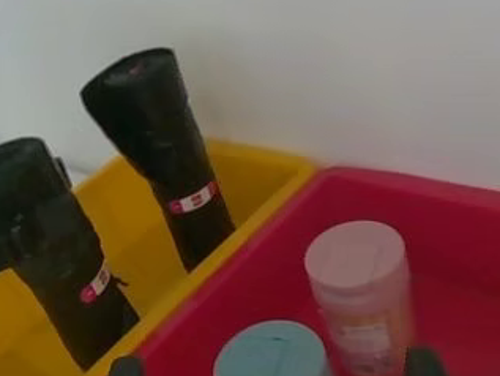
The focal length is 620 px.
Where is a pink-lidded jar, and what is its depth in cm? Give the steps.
Pixel: (354, 263)
Edges: (322, 312), (411, 296)
Size in the image = √((411 - 322)² + (312 - 296)²) = 90 px
Real size ≈ 4.4 cm
Distance = focal length × real size / size in the image = 620 × 4.4 / 90 = 30.3 cm
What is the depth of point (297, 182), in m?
0.396
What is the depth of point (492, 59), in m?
0.296
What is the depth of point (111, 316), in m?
0.365
